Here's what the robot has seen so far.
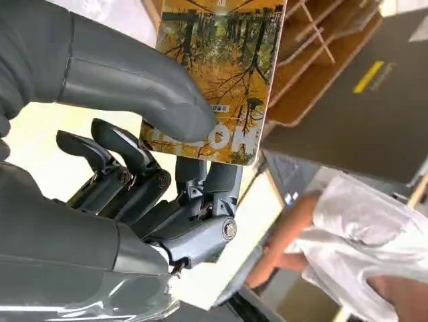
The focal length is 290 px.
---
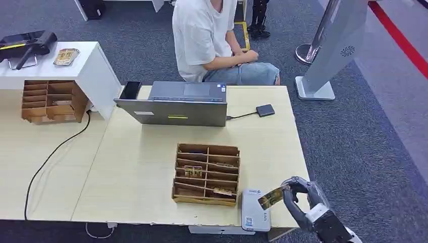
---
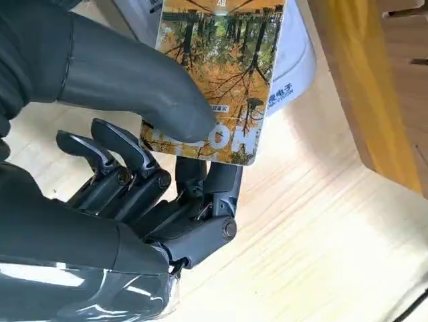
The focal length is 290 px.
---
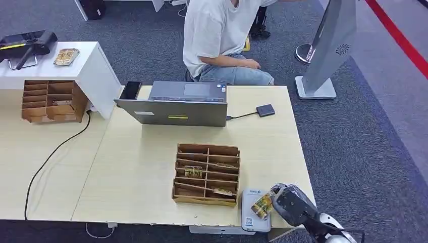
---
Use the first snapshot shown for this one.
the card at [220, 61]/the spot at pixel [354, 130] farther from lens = spot at pixel [354, 130]
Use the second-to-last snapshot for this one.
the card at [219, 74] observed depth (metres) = 0.123
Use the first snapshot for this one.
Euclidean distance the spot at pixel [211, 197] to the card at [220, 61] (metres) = 0.060
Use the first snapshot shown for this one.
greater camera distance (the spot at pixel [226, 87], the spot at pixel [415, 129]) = spot at pixel [415, 129]
